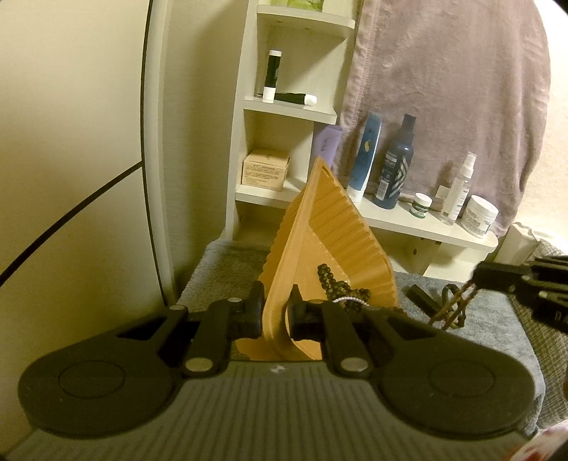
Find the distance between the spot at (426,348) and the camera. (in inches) around 2.4 inches
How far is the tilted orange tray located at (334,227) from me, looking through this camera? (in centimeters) around 35.5 centimeters
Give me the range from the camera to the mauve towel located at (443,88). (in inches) around 12.6 inches
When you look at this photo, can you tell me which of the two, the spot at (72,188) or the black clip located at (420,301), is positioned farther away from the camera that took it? the black clip located at (420,301)
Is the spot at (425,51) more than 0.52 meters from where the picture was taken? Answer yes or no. no
